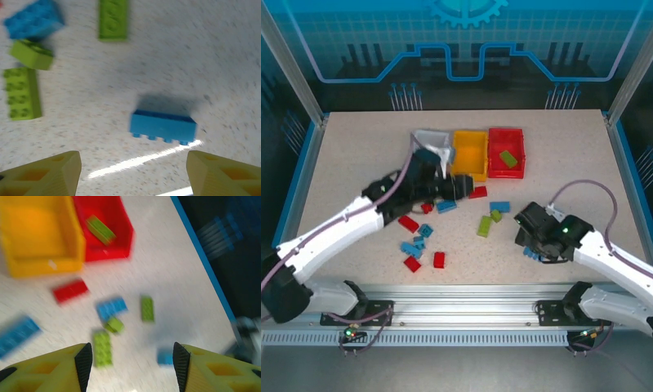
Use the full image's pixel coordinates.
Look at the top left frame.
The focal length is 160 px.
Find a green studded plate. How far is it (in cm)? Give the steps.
Pixel: (22, 93)
Endpoints: (18, 67), (26, 119)
Size in pixels = √((26 − 18)² + (119 − 67)²) = 53 px
Real size ≈ 6.2 cm
Distance = focal length × real size / size in pixels = 160 × 6.2 / 53 = 18.7 cm
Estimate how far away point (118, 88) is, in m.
0.189
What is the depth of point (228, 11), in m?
0.161
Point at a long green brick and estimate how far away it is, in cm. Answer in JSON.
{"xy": [113, 18], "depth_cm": 17.1}
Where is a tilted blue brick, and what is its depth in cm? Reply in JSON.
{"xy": [34, 18], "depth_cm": 17.7}
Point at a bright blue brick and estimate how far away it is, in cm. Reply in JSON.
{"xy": [163, 127], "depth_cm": 15.3}
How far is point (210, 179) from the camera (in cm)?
6.7
